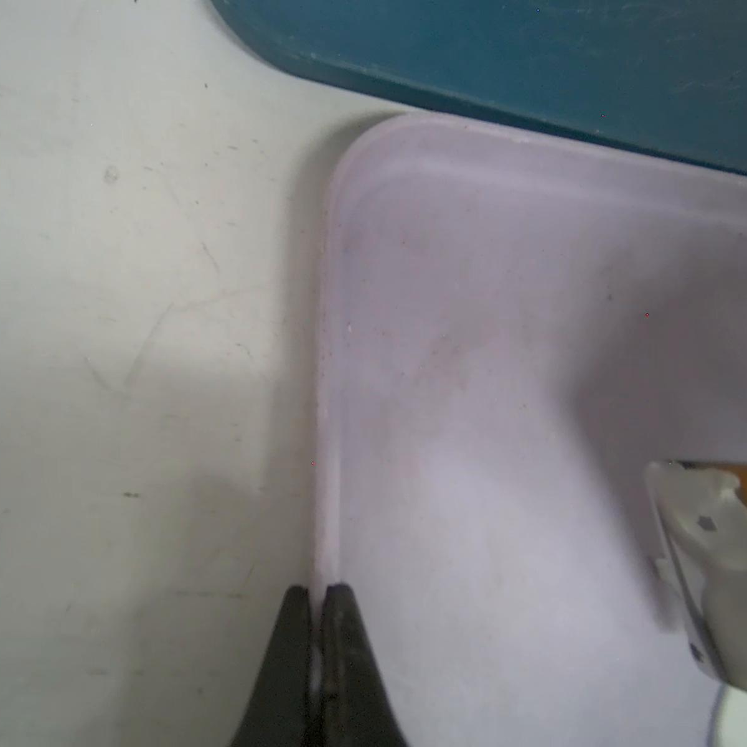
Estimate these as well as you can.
forward TCP travel left to the lilac tray seen at (466, 388): 1.3 inches
TCP correction for the lilac tray seen at (466, 388): 1.6 inches to the right, then 1.3 inches up
